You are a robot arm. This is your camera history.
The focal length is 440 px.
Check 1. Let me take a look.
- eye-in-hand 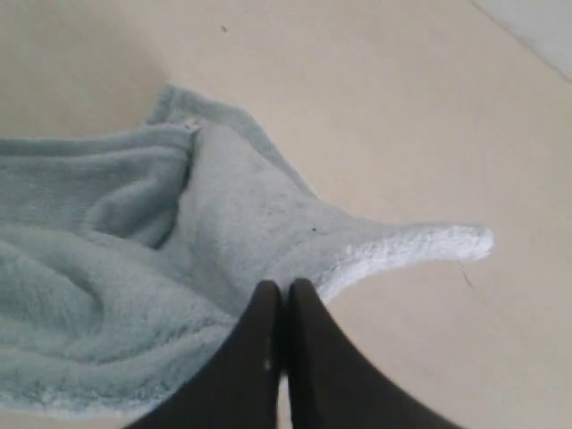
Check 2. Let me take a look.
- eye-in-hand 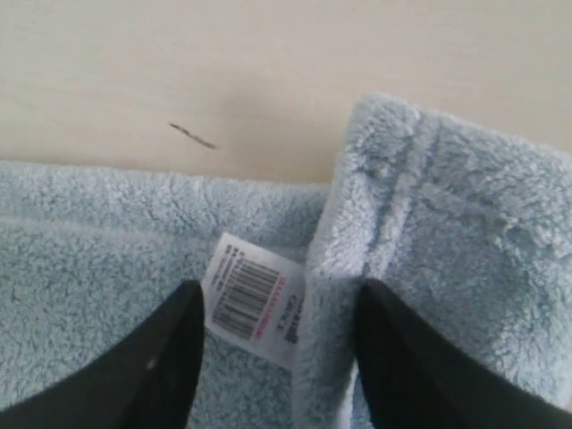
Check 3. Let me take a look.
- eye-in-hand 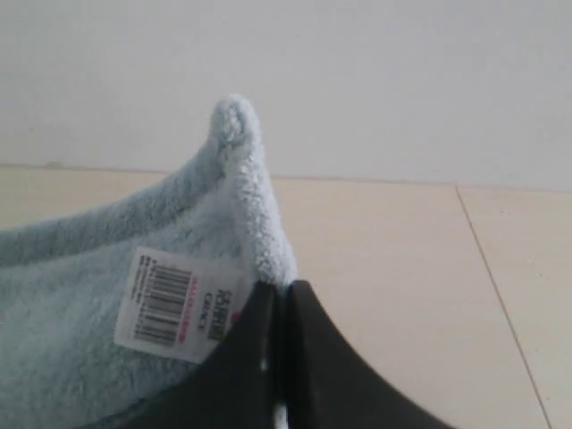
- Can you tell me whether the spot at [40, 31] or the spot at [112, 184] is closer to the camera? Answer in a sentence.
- In the comparison between the spot at [40, 31] and the spot at [112, 184], the closer to the camera is the spot at [40, 31].
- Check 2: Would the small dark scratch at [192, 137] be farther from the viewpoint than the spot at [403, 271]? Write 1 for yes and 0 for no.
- 1
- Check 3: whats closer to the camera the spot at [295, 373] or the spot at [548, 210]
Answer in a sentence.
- Of the spot at [548, 210] and the spot at [295, 373], the one nearer the lens is the spot at [295, 373].
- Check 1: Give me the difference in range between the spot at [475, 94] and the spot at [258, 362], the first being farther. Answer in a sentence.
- Along the depth axis, the spot at [475, 94] lies beyond the spot at [258, 362] by 14.4 inches.
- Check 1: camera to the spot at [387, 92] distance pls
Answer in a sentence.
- The distance from the camera to the spot at [387, 92] is 17.1 inches.
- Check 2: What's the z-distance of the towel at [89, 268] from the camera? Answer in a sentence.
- The distance between the lens and the towel at [89, 268] is 5.5 inches.
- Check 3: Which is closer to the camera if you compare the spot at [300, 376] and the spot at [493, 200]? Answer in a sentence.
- Of the spot at [300, 376] and the spot at [493, 200], the shallower in depth is the spot at [300, 376].
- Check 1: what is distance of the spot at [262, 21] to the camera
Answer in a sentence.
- Looking through the camera, the spot at [262, 21] is about 17.3 inches away.
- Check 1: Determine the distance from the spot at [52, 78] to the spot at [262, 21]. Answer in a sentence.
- From the spot at [52, 78] to the spot at [262, 21] it is 8.0 inches.
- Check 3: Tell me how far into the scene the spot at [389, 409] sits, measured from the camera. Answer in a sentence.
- Judging by eye, the spot at [389, 409] is 2.5 inches from the camera.
